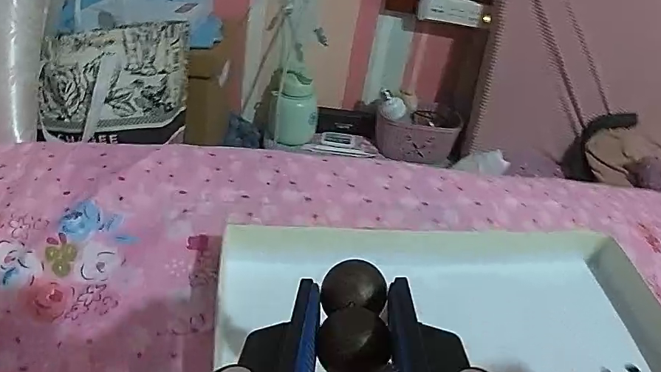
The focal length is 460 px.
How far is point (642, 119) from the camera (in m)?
1.064
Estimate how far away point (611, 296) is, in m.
0.342
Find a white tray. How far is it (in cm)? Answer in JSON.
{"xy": [555, 309], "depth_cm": 32.4}
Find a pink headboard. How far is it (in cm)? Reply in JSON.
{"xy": [583, 32], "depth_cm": 93.7}
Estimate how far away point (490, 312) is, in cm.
31.1
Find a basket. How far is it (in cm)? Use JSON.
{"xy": [411, 142], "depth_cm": 104.2}
